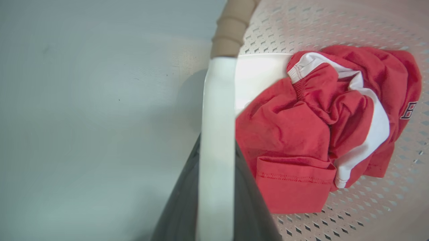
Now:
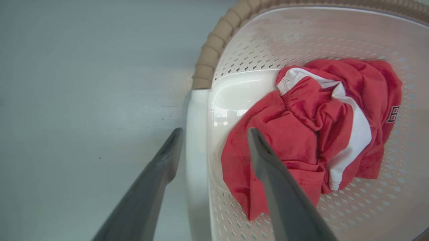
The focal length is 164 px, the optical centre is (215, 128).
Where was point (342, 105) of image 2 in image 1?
[363, 97]
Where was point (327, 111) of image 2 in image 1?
[346, 103]
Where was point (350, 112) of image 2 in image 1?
[370, 105]
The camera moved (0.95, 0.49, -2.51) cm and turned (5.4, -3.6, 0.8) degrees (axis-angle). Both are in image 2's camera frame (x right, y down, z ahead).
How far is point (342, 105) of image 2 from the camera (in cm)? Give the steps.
Same point in image 1: (363, 97)
Lens distortion: too large to triangulate
Depth ~ 14.9 cm
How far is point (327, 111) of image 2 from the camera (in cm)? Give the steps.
Same point in image 1: (346, 103)
Lens distortion: small
Without the rotation = (346, 103) rotated by (-5.4, 3.6, -0.8) degrees = (362, 116)
Shift in x = 362 - 327 = 35 px
Pixels from centre = 362 - 215 = 147 px
Depth = (focal length * move right - pixels from centre * move ahead) / shift = (164 * 0.95 - 147 * (-2.51)) / 35 = (155.8 - (-368.97)) / 35 = 524.77 / 35 = 15.0 cm
